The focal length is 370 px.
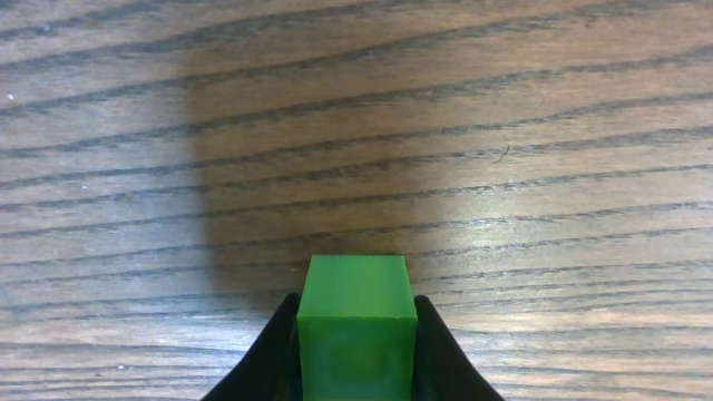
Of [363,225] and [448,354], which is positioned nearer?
[448,354]

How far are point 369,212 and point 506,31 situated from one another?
0.184 ft

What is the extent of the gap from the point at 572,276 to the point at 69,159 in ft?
0.476

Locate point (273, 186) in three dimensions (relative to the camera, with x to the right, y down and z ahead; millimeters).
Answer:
(-22, -5, 98)

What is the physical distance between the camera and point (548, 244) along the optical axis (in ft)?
0.336

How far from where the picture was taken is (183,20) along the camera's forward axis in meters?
0.087

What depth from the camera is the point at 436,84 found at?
91mm

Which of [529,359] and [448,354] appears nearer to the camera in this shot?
[448,354]

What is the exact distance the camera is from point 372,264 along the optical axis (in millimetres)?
97

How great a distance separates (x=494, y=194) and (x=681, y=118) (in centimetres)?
5.1

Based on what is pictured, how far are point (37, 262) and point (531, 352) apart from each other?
155 millimetres

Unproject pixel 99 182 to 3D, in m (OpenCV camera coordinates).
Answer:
(-0.071, -0.006, 0.100)

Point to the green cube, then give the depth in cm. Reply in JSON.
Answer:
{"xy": [357, 318], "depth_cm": 7.6}

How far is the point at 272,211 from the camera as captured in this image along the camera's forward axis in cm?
10.1

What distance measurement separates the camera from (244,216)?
102 mm

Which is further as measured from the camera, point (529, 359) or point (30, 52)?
point (529, 359)

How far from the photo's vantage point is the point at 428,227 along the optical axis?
0.102 metres

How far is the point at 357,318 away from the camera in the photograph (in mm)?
76
